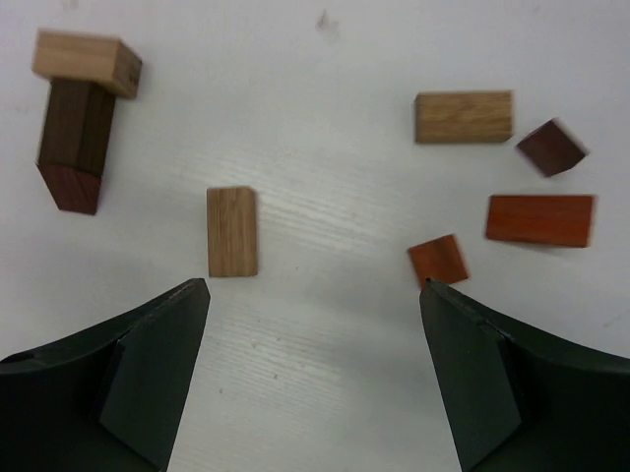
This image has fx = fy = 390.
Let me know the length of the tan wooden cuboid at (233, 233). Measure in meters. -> about 0.059 m
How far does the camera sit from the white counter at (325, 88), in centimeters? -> about 26.8 cm
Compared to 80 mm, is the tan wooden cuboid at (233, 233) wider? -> no
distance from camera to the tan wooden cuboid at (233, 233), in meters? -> about 0.253 m
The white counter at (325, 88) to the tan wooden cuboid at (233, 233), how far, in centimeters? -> about 11.8 cm
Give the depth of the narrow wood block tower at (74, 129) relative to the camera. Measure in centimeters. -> about 25.3 cm
